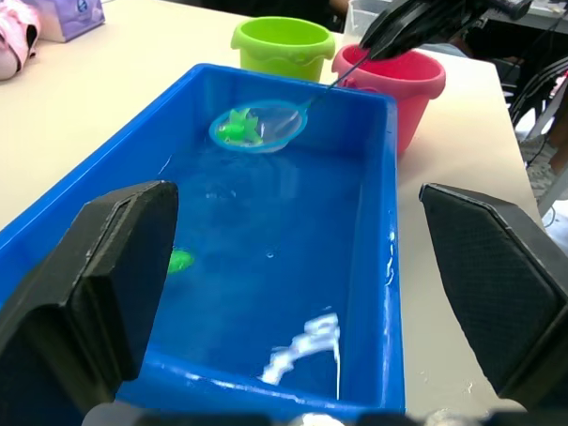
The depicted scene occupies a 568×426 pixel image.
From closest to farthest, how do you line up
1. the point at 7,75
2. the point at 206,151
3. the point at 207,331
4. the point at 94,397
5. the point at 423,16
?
the point at 94,397, the point at 207,331, the point at 423,16, the point at 206,151, the point at 7,75

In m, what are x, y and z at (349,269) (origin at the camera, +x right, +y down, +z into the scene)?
(0.042, 0.037, 0.239)

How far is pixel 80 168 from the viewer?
20.6 cm

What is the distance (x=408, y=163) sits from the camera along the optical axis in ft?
1.227

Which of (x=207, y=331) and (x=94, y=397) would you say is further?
(x=207, y=331)

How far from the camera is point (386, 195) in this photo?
0.209 metres

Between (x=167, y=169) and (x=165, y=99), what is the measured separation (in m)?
0.056

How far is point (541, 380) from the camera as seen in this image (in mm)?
61

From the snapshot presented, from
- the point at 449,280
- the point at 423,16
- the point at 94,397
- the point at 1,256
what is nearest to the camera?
the point at 94,397

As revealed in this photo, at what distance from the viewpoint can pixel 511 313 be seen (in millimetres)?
64

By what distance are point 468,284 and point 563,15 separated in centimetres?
130.8

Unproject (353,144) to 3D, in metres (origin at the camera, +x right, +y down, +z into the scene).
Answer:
(0.062, -0.062, 0.332)

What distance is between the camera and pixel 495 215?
69 mm

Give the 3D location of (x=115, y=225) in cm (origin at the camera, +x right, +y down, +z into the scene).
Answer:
(-3.0, 0.2, 6.4)

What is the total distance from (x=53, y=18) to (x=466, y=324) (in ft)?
2.173

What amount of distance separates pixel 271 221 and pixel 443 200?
0.190 m

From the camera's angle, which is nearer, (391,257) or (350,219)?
(391,257)

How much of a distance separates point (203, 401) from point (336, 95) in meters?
0.259

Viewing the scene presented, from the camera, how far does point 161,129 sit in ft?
0.918

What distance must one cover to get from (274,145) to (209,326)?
15.1cm

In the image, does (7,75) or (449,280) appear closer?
(449,280)

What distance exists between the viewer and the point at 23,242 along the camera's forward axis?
0.168 meters

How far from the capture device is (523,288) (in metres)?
0.062
